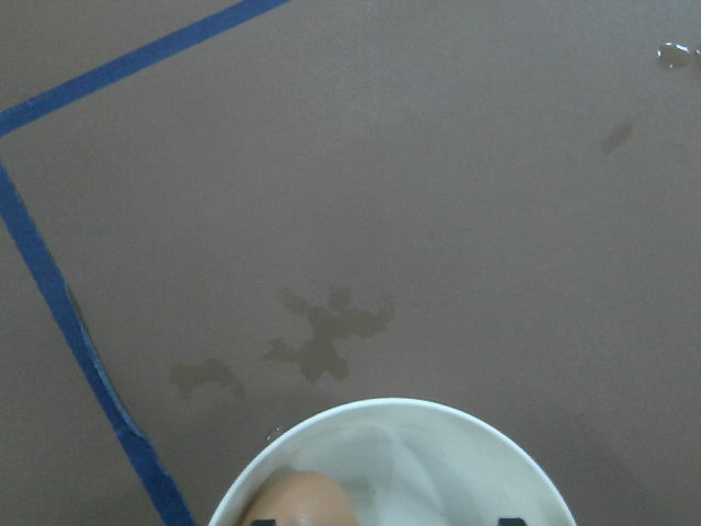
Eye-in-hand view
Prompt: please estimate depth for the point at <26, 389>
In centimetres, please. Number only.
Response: 19.5

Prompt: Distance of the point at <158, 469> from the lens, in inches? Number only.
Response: 7.6

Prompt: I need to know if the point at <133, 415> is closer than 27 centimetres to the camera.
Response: Yes

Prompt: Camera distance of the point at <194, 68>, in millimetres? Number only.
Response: 229

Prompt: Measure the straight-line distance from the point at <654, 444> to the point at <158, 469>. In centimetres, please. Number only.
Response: 20.2

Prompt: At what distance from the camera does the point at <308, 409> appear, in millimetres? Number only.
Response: 204

